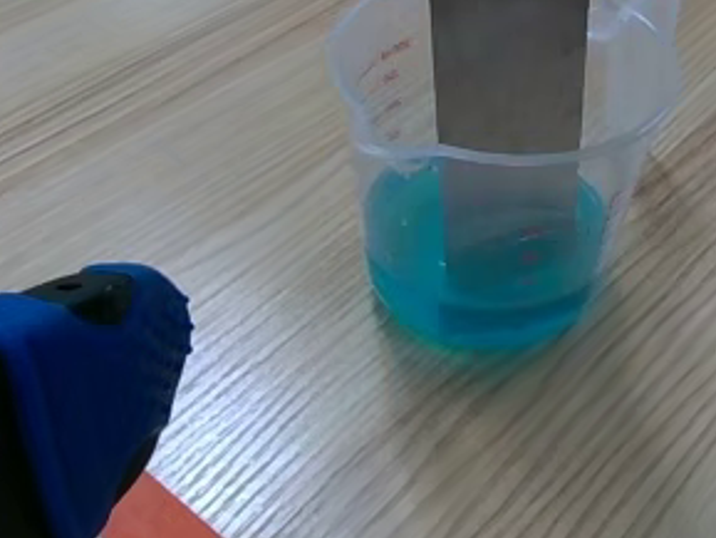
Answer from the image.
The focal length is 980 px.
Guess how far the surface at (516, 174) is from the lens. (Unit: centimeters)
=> 24.0 cm
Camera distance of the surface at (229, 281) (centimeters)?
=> 32.1 cm
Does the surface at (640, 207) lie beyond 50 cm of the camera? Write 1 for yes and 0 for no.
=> 0
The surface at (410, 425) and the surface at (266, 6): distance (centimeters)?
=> 22.9 cm
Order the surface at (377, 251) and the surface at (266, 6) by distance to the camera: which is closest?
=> the surface at (377, 251)
